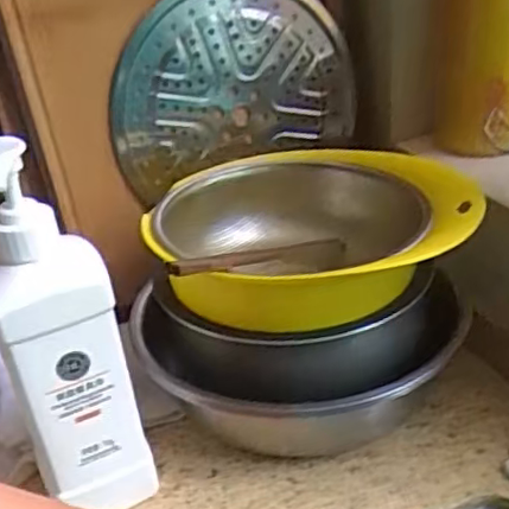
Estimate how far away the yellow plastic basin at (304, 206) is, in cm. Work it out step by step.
Edges: (140, 219), (483, 219)
Actual size: about 28.6 cm
Apparent size = 483 - 140 = 343 px
Focal length: about 720 px
Distance from the camera = focal length * actual size / apparent size = 720 * 28.6 / 343 = 60.0 cm
